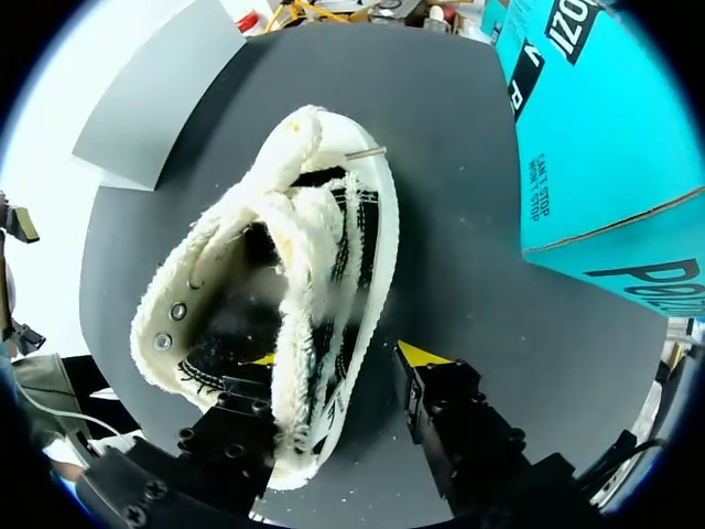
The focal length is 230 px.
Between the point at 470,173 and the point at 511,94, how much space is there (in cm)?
11.7

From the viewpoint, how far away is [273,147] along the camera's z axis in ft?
0.28

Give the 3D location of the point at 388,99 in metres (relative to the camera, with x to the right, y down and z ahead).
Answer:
(0.030, -0.142, 0.167)

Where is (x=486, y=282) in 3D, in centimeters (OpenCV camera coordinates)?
(9.0, 1.4, 14.0)

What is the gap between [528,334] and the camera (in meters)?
0.13

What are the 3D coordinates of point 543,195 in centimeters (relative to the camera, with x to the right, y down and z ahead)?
(12.1, -4.3, 10.8)

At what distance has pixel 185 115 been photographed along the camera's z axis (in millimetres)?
205

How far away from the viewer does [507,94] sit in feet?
0.49

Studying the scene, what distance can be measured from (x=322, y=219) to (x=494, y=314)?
0.428ft

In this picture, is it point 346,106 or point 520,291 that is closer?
point 520,291

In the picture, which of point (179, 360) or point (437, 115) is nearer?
point (179, 360)

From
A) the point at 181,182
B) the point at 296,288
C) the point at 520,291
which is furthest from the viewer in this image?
the point at 181,182

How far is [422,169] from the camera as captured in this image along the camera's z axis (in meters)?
0.15

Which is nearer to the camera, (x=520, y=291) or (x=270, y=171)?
(x=270, y=171)

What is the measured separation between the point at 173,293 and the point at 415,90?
23.1cm

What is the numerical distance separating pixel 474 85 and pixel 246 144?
230 millimetres

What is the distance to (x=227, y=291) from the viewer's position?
9.8 cm

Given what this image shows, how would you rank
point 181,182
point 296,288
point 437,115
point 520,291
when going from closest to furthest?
point 296,288, point 520,291, point 437,115, point 181,182

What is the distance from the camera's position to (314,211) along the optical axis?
0.266ft

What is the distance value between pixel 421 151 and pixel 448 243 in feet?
0.24

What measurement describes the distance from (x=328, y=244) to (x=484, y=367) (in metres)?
0.14

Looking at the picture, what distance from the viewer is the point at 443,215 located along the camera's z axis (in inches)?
5.88

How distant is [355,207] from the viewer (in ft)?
0.33
